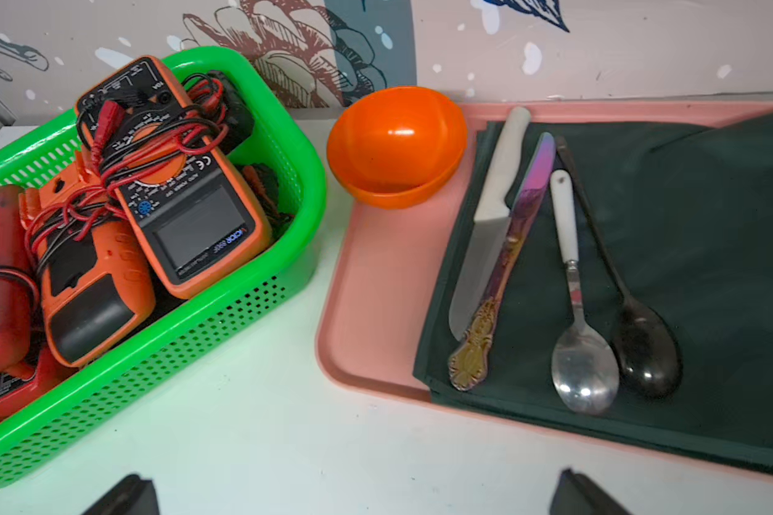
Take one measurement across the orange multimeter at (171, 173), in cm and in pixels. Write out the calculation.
Actual size ≈ 7.7 cm
Edges: (121, 203), (218, 146)
Size in the image = √((218 - 121)² + (203 - 146)²) = 113 px
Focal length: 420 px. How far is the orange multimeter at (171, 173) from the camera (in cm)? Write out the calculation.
Distance = focal length · actual size / size in the image = 420 · 7.7 / 113 = 28.6 cm
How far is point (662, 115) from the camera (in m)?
0.347
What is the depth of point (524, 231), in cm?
32.3
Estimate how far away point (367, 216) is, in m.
0.366
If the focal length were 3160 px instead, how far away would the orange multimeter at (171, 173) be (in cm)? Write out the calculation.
Distance = focal length · actual size / size in the image = 3160 · 7.7 / 113 = 215.3 cm
